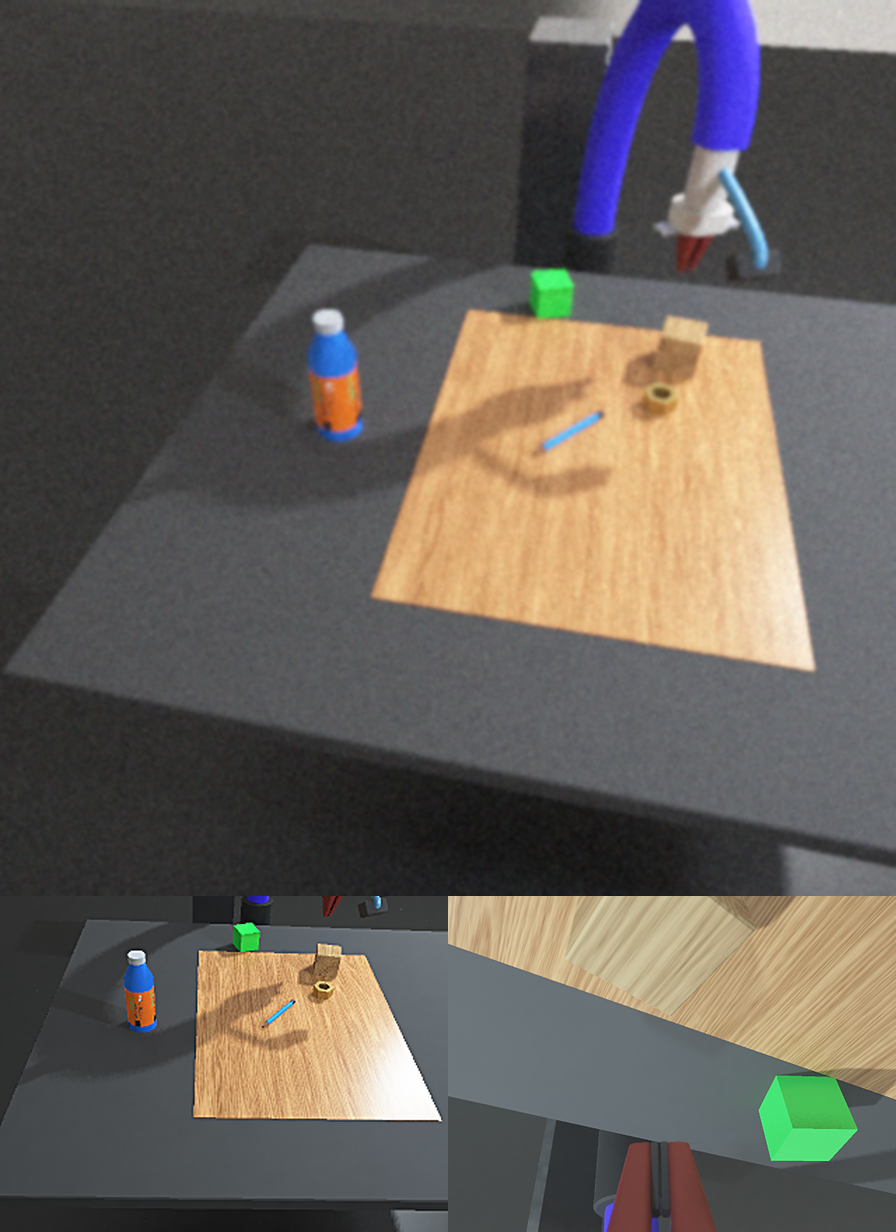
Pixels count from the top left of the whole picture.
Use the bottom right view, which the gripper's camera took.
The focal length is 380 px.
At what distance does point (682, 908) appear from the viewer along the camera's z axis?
13.7cm

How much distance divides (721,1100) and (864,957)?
154 millimetres

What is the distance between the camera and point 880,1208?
2.49m

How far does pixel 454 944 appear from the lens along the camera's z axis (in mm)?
199

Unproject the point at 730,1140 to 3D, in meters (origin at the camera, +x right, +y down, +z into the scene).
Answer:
(0.058, 0.076, 0.377)

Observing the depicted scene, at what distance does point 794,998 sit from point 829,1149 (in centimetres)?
13.1

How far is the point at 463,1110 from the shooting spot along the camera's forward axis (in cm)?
142.6

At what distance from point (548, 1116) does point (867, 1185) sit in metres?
0.40

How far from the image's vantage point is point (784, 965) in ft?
0.73

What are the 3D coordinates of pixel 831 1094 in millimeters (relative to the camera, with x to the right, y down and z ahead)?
(122, 23, 296)

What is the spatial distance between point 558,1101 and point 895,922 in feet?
0.85

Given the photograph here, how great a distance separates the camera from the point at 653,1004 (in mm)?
169

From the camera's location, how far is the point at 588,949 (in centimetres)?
14.6

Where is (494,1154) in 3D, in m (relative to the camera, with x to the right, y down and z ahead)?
(-0.804, 0.409, 1.687)

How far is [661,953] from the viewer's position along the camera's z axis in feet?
0.49

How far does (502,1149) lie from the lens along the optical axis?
1.66 metres

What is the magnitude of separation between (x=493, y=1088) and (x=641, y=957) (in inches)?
7.97
